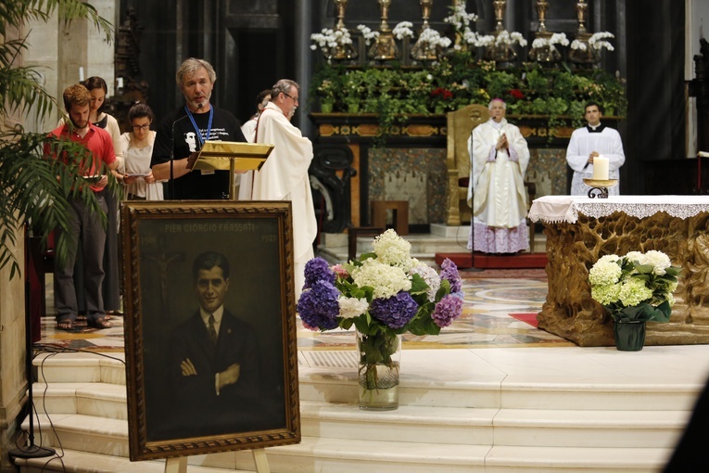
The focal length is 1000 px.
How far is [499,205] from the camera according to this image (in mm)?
12219

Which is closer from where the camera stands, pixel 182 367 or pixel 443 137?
pixel 182 367

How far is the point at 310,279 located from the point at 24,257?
170 cm

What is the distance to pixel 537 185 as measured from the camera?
14266 millimetres

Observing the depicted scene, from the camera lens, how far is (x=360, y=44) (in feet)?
54.8

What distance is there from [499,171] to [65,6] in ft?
29.5

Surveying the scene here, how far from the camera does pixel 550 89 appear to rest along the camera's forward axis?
13.8 meters

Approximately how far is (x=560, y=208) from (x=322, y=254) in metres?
6.64

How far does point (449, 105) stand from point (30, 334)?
9413 mm

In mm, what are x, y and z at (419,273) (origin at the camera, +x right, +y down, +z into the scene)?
(318, 180, 4887)

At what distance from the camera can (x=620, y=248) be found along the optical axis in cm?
650

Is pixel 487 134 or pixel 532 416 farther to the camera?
pixel 487 134

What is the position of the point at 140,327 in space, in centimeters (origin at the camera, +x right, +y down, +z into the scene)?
(-83, 35, 386)

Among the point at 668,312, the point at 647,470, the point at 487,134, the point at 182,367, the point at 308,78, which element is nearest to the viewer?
the point at 182,367

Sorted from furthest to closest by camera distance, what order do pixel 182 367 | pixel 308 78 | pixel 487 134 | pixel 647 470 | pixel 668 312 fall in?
pixel 308 78 > pixel 487 134 > pixel 668 312 > pixel 647 470 > pixel 182 367

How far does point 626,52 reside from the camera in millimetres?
17047

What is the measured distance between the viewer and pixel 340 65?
13547 mm

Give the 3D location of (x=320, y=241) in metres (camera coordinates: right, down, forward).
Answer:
(-0.47, 0.07, 13.66)

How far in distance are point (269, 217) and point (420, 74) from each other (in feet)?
32.6

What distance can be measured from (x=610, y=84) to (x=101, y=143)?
8.81 metres

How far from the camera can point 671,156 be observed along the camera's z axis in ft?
53.5

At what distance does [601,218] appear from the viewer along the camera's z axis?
649cm

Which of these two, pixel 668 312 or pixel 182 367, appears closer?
pixel 182 367
